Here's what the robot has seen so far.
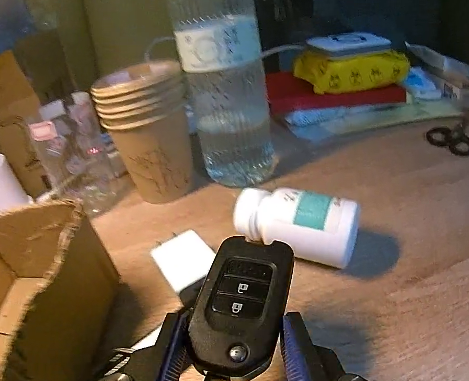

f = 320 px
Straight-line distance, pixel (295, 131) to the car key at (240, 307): 273 millimetres.
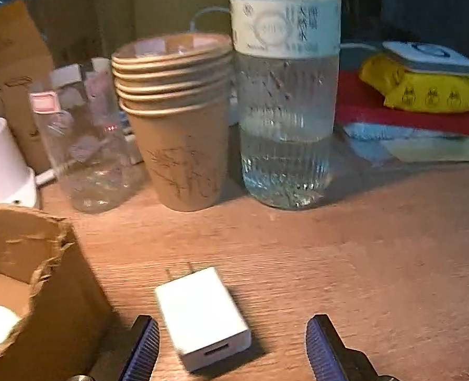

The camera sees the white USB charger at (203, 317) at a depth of 136 millimetres.
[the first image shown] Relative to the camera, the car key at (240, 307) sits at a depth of 110 millimetres.
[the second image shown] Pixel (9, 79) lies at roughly 216 millimetres from the camera.
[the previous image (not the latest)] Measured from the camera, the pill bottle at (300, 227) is 181 millimetres away.
